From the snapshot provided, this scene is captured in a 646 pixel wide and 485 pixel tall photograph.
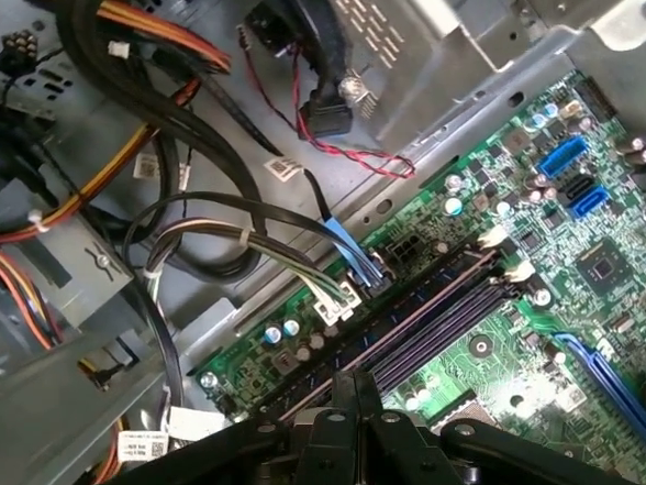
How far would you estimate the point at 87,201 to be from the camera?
16.3cm

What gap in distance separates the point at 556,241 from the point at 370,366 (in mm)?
111

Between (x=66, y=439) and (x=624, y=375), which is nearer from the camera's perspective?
(x=66, y=439)

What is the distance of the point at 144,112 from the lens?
151 mm

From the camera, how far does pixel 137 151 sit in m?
0.167

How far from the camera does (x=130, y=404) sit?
164 millimetres

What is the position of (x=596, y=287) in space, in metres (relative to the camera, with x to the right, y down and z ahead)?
(0.136, 0.022, 0.214)

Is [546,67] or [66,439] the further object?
[546,67]

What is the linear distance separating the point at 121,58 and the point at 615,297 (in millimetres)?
253

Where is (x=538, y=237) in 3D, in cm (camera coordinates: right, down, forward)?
(10.7, -0.3, 21.4)

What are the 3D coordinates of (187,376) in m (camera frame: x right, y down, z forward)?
(-0.070, 0.069, 0.222)

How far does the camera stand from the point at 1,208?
0.562 feet

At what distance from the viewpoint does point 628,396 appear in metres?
0.210

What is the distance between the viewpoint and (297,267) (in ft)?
0.540

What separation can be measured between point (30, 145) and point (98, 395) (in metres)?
0.115

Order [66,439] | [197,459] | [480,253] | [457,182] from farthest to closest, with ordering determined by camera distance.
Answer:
[457,182]
[480,253]
[66,439]
[197,459]

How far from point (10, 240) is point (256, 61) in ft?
0.448

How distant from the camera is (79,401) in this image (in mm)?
152

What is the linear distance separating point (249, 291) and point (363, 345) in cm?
7.1

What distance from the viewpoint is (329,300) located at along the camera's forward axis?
18.4 cm

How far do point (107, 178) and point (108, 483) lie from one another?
114mm

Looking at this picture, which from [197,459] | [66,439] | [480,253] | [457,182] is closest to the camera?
[197,459]

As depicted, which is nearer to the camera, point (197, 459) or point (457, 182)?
point (197, 459)
